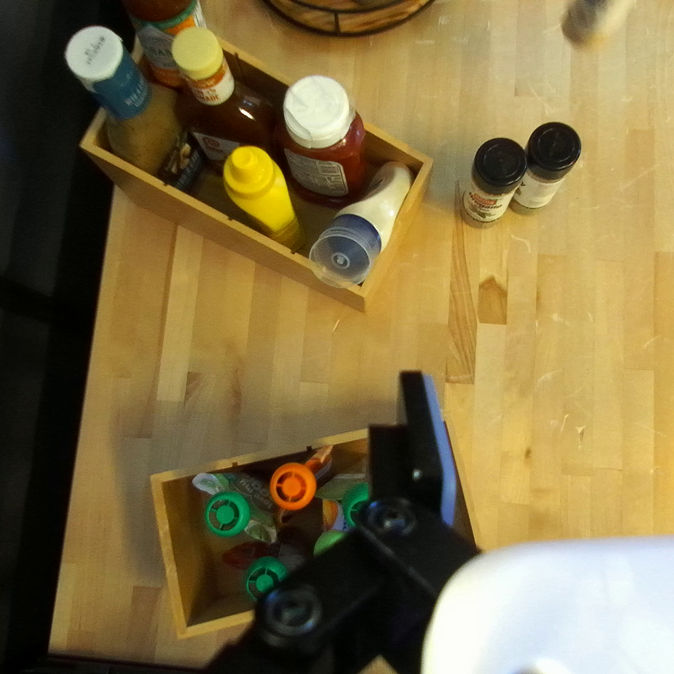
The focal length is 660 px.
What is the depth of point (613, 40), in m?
0.682
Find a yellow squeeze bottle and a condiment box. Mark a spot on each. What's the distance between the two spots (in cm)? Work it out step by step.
Yellow squeeze bottle: pixel (256, 188), depth ≈ 52.3 cm
Condiment box: pixel (203, 211), depth ≈ 57.2 cm
Difference across the image ≈ 5.4 cm
Depth difference = 57.2 − 52.3 = 4.9 cm
Distance = √(difference across the image² + depth difference²) = √(5.4² + 4.9²) = 7.3 cm
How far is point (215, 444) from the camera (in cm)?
63.6
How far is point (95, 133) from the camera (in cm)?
55.0
